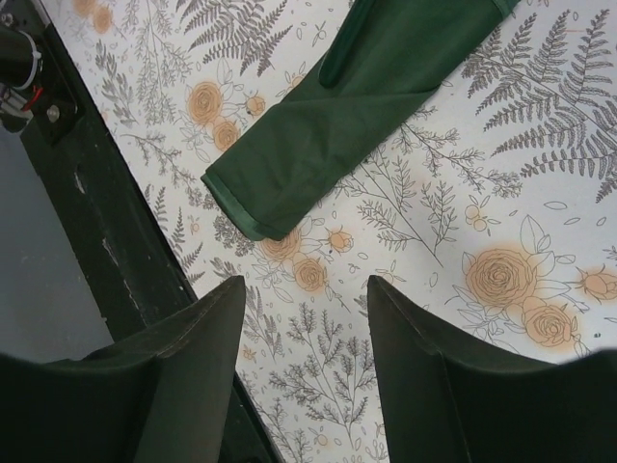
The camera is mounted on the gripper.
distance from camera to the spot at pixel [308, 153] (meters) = 0.279
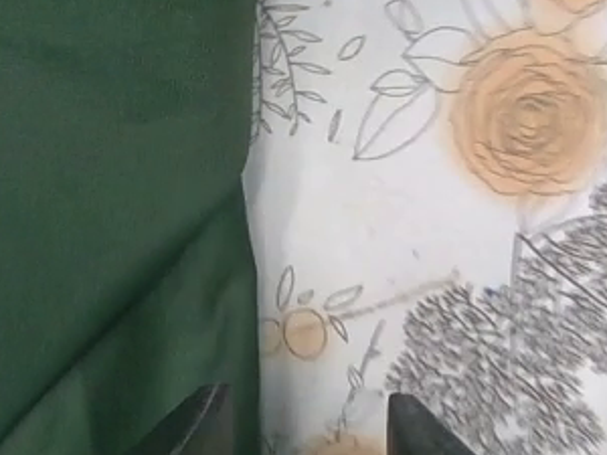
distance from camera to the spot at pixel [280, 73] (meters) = 0.197
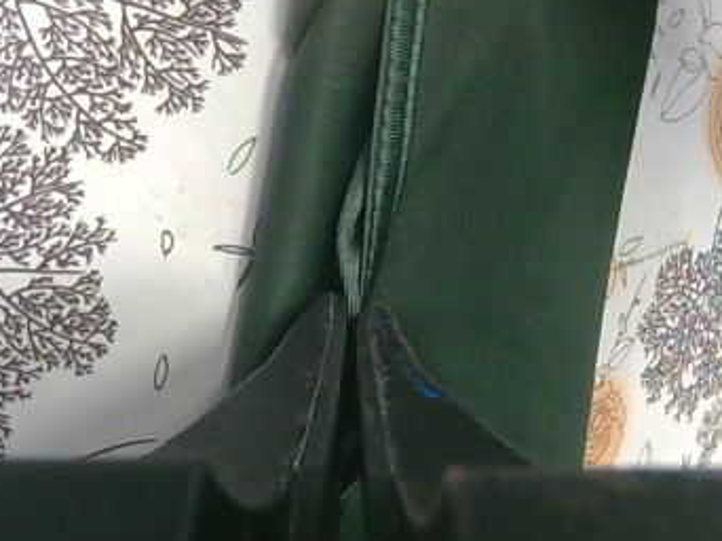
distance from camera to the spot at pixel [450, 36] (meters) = 0.151
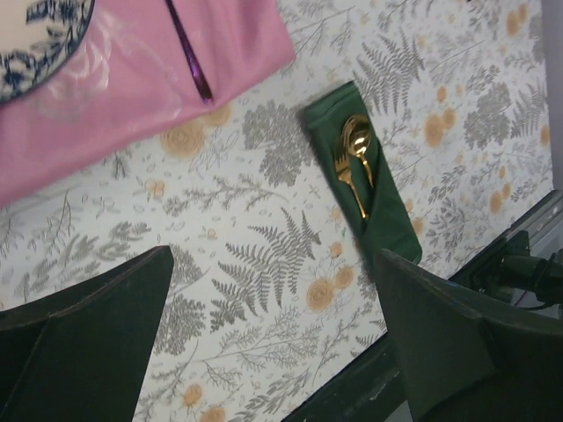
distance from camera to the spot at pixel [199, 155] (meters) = 0.316
